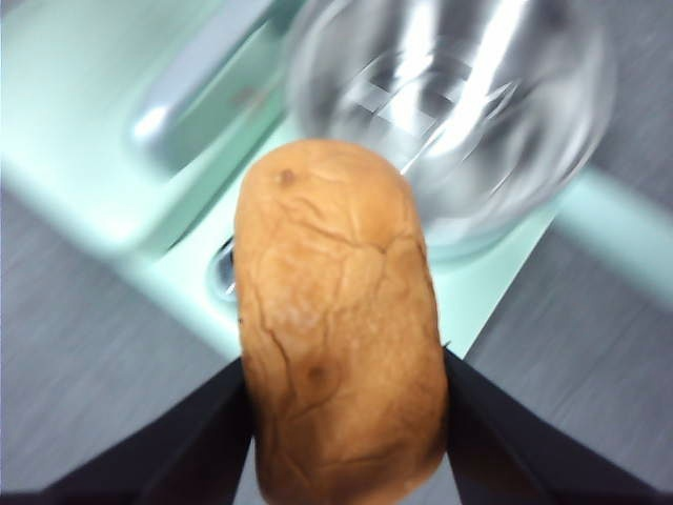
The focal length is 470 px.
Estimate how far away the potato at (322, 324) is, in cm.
10.3
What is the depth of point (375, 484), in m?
0.094
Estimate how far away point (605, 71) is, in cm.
22.3
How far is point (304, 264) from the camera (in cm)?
9.8
